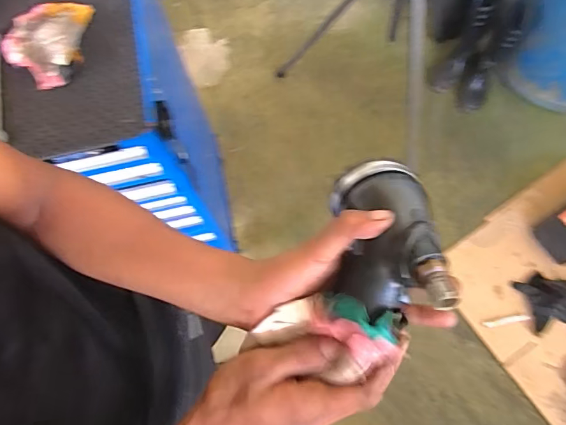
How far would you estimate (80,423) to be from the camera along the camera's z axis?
13.77 inches

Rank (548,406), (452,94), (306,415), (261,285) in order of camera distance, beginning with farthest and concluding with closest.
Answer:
(452,94) → (548,406) → (261,285) → (306,415)

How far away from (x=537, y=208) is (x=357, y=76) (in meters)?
0.87

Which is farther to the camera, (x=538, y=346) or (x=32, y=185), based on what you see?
(x=538, y=346)

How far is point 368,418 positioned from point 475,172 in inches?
38.32

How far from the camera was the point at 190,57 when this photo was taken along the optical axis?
1.83 m

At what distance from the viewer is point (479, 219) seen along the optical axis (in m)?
1.50

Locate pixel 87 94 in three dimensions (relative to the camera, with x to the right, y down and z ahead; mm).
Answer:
(-311, -188, 659)

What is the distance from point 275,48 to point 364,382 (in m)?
1.72

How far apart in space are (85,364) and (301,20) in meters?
1.76

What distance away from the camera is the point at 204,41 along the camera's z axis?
1.83 metres

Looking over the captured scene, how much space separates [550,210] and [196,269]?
152.1cm

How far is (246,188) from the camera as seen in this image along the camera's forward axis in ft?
5.31

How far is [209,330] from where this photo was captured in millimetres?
594

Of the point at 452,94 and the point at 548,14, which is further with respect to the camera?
the point at 452,94

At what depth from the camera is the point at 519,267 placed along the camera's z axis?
4.764 feet

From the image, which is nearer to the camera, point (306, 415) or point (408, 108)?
point (306, 415)

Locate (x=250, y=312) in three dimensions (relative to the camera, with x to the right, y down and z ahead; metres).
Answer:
(-0.027, 0.082, 0.341)

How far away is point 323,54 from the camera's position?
1.76 metres

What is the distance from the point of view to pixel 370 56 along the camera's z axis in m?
1.75

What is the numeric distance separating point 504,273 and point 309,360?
136.8cm

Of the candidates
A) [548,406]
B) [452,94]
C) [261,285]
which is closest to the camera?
[261,285]

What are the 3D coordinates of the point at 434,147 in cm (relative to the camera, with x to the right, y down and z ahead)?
(60.7, -26.2, 165.0)
